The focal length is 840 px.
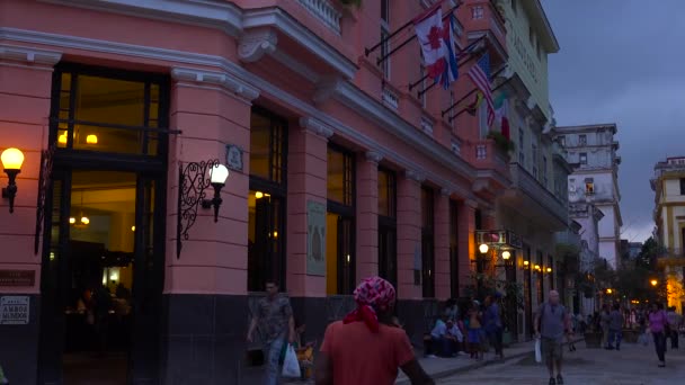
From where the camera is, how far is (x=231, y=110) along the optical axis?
44.0 feet

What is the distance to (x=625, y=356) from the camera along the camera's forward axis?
25.2 m

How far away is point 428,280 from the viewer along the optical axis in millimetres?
23922

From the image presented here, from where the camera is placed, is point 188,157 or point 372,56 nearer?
point 188,157

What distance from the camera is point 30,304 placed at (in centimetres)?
1142

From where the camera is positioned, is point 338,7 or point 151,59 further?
point 338,7

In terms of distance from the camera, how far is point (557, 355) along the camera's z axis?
589 inches

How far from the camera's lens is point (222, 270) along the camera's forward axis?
12844mm

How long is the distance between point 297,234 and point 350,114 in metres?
3.66

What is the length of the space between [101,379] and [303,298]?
4056mm

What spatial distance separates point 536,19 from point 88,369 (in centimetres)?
3213

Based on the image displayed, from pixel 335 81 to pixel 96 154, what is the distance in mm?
5219

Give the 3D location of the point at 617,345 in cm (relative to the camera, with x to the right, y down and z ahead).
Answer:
(991, 549, 3009)

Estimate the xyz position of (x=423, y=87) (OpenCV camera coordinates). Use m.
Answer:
(2.28, -2.98, 23.66)

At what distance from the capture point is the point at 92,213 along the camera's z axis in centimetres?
1750

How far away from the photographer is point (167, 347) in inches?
484

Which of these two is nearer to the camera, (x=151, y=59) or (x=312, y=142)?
(x=151, y=59)

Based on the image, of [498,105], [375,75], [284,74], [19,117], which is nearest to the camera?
[19,117]

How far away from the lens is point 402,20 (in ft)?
72.6

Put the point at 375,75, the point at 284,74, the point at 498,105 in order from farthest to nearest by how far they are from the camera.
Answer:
the point at 498,105, the point at 375,75, the point at 284,74

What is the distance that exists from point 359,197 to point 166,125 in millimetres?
7045

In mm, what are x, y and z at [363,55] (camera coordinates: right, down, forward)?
(466, -3059, 18688)

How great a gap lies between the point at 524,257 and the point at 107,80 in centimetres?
2546
